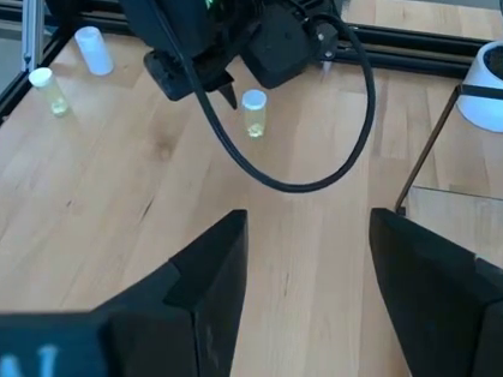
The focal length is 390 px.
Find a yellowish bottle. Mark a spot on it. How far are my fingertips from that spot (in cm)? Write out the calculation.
Where the fingertips would meet: pixel (316, 227), depth ~ 10.9 cm
Yellowish bottle: pixel (42, 78), depth ~ 46.7 cm
Ahead = object depth - fingertip depth = 46.7 - 10.9 = 35.8 cm
Right of the fingertips ~ -29.8 cm
Down from the fingertips ~ -11.9 cm
Distance = sqrt(ahead**2 + right**2 + down**2) = sqrt(35.8**2 + (-29.8)**2 + (-11.9)**2) = 48.1 cm
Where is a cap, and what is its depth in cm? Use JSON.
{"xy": [255, 99], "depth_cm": 45.0}
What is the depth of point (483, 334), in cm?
6.1
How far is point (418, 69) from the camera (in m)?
0.570
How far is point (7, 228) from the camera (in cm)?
41.4
